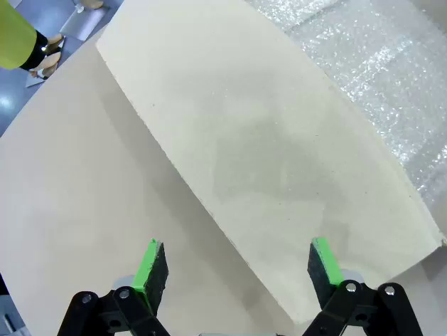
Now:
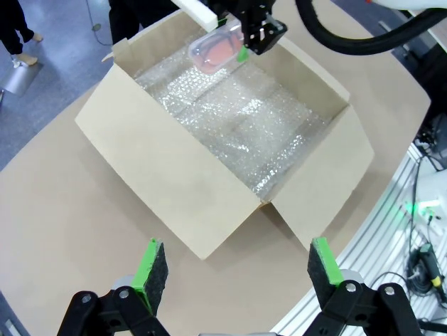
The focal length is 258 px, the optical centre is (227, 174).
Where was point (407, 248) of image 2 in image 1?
out of view
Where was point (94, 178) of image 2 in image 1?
[122, 140]
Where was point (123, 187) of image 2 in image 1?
[168, 160]
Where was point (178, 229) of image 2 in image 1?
[262, 266]
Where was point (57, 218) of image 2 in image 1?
[65, 200]
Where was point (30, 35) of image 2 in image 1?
out of view
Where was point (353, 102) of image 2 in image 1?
out of view
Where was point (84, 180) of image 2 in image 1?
[108, 143]
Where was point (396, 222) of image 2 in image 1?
out of view
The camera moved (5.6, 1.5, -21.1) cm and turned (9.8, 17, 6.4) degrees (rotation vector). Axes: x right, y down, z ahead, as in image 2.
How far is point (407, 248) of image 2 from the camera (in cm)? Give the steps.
Same point in image 1: out of view, so can't triangulate
Depth ≈ 64.2 cm
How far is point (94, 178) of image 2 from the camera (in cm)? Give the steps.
Same point in image 1: (122, 140)
Lens distortion: too large to triangulate
Depth ≈ 43.2 cm
